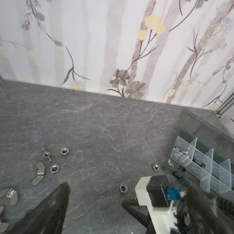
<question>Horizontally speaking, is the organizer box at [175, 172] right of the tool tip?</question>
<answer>yes</answer>
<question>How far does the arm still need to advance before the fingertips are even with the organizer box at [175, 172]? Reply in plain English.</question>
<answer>The forward offset of the organizer box at [175, 172] from the gripper's fingertips along the gripper's pointing direction is 25.0 cm.</answer>
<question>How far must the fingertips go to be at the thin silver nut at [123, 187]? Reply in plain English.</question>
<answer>From the fingertips, the distance to the thin silver nut at [123, 187] comes to 34.2 cm.</answer>
